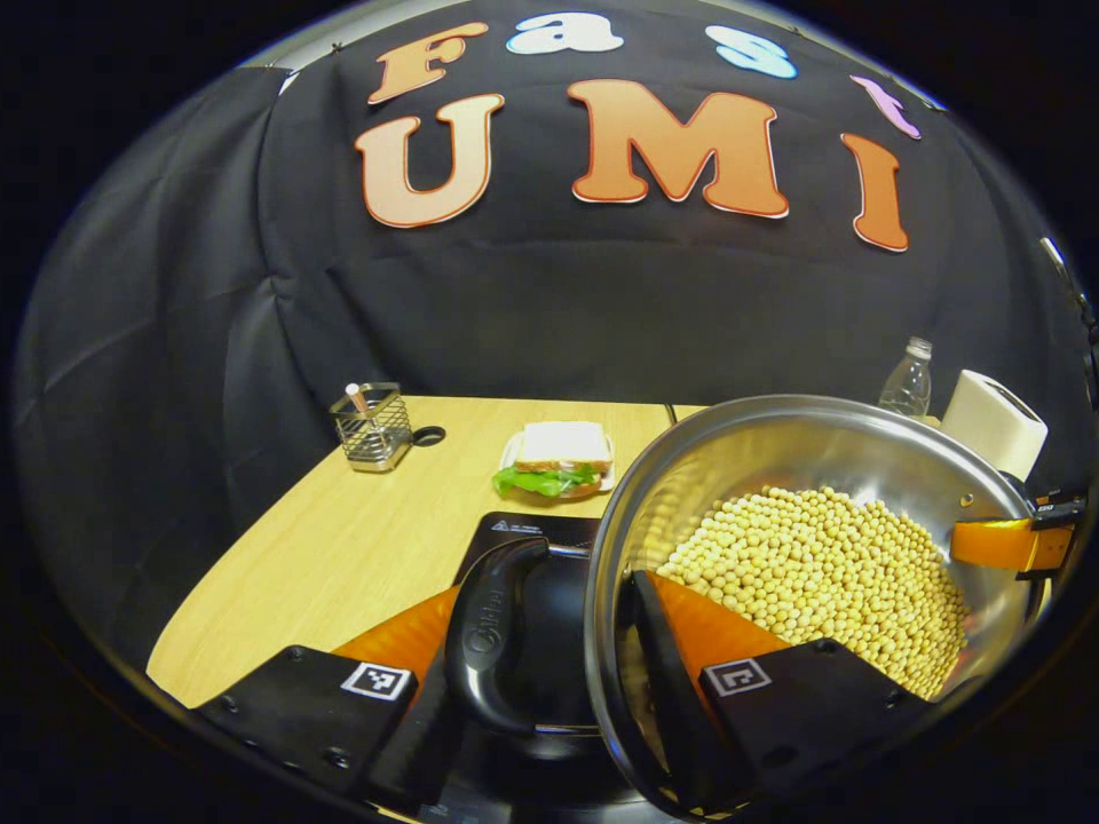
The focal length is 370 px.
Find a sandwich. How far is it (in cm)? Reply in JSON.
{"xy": [564, 456], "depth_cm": 40.8}
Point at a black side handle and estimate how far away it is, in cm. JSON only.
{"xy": [483, 636], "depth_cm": 8.1}
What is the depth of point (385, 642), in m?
0.08
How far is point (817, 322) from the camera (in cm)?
48.9
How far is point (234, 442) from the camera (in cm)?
56.5
